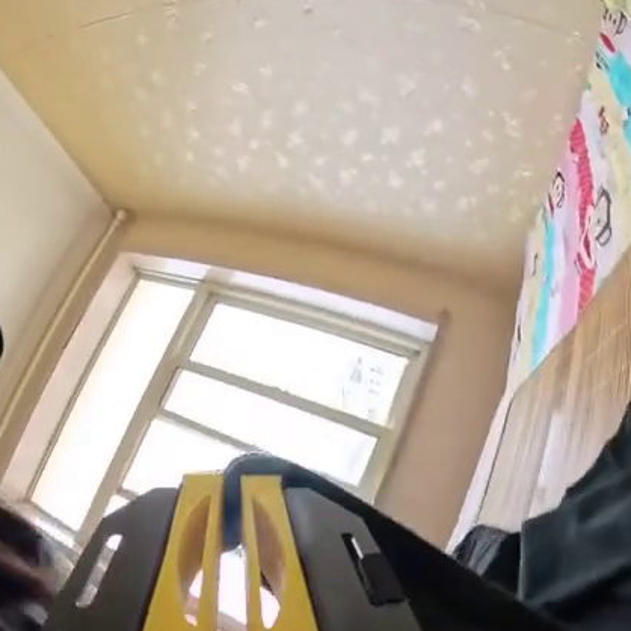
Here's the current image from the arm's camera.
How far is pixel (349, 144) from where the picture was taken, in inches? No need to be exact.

70 in

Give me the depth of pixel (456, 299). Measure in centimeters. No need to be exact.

216 cm

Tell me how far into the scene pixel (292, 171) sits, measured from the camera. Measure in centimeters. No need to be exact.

204 cm

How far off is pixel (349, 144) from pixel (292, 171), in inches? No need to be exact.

14 in

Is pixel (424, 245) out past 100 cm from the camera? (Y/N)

Y

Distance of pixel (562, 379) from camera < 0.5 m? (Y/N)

N

